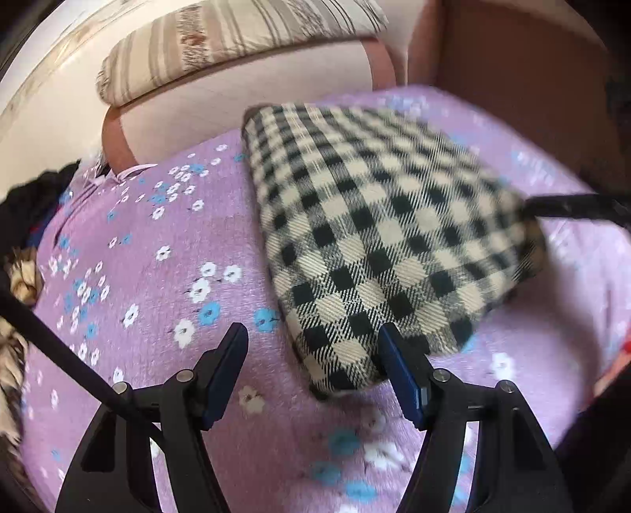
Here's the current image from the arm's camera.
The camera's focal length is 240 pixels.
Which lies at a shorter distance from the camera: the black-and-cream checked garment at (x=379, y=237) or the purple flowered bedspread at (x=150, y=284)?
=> The black-and-cream checked garment.
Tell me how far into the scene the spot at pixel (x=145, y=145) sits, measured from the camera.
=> 0.418 metres.
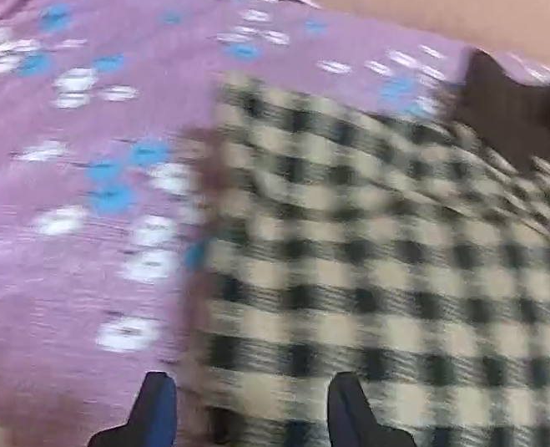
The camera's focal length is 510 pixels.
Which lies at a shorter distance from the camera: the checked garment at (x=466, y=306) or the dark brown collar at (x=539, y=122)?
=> The checked garment.
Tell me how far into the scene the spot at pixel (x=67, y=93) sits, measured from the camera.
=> 0.321 metres.
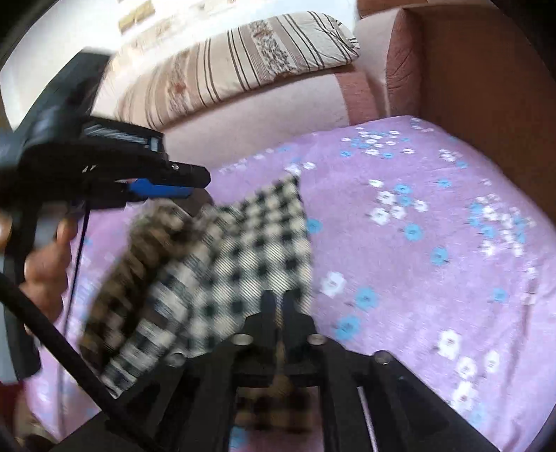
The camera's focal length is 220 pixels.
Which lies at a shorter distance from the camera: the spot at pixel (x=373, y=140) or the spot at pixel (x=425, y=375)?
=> The spot at pixel (x=425, y=375).
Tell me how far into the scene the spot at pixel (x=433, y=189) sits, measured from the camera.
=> 0.228 metres.
